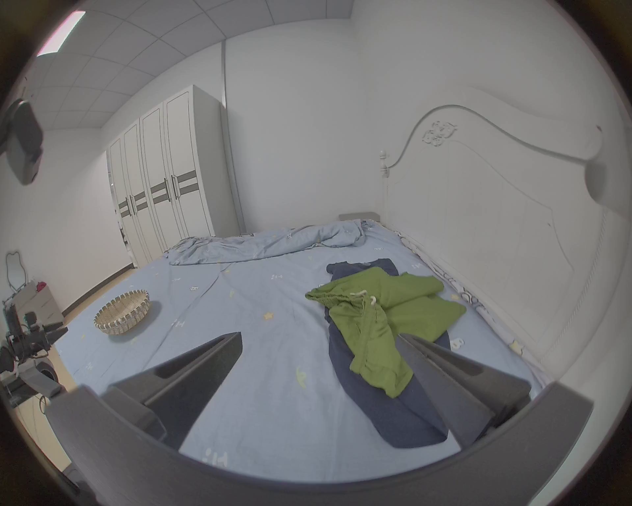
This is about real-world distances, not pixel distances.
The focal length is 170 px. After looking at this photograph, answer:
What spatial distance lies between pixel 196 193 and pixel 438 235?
1.804m

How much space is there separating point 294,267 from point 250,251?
342mm

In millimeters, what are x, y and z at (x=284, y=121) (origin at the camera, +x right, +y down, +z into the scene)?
(-323, -1378, 1494)

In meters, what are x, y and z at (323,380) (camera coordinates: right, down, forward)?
(0.017, 0.256, 0.296)

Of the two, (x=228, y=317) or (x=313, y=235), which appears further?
(x=313, y=235)

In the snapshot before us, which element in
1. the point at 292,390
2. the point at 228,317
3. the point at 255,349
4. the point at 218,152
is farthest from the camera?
the point at 218,152

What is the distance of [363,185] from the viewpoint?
1.732 m

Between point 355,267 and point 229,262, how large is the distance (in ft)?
2.332

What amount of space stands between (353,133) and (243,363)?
1.987 m

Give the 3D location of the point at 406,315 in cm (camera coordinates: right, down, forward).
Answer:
(23.3, 15.8, 39.0)

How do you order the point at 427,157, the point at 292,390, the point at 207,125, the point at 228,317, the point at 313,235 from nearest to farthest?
the point at 292,390, the point at 228,317, the point at 427,157, the point at 313,235, the point at 207,125

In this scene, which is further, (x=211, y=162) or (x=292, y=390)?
(x=211, y=162)

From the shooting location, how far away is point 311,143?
1586mm

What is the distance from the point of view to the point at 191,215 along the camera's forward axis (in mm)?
1393

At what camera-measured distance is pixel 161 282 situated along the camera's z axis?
746mm

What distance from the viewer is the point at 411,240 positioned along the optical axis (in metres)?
0.885

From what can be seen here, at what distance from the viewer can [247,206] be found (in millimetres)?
1860

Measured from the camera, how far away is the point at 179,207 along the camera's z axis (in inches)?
53.47

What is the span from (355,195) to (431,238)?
1233 millimetres

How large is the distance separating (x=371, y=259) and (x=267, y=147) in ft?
5.319

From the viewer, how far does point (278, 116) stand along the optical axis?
147.1cm

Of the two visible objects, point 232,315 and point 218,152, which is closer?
point 232,315

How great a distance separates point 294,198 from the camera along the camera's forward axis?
181.0 cm
